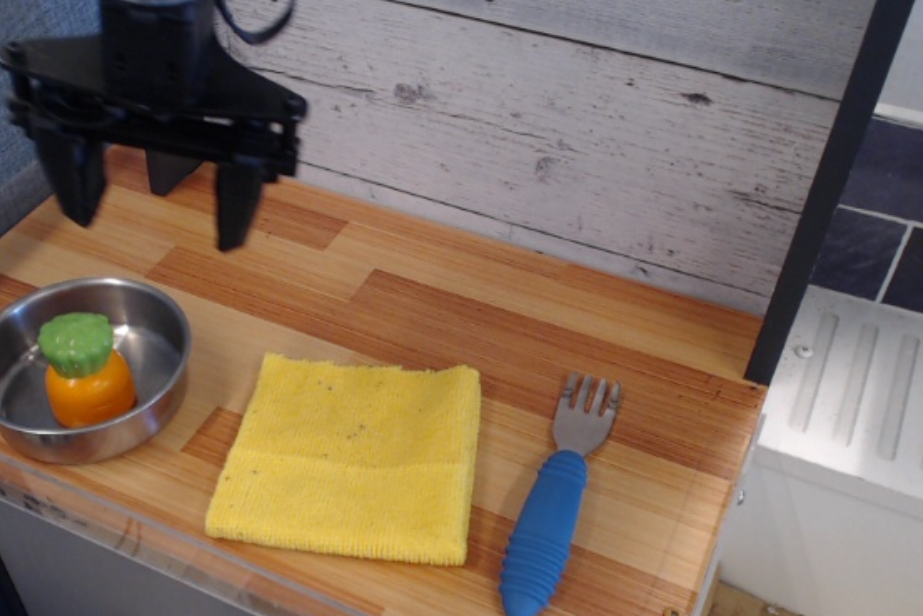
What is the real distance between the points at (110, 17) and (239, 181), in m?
0.069
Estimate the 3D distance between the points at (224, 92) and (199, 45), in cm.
1.8
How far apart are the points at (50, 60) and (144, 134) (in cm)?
3.8
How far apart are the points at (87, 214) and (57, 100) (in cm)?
5.0
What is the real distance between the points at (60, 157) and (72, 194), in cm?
1.8
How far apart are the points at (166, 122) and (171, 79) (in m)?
0.032
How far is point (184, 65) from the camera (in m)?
0.318
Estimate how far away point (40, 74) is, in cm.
33.2
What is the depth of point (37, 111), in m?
0.341
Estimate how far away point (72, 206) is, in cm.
37.2
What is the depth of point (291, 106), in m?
0.340
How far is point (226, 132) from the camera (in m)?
0.354
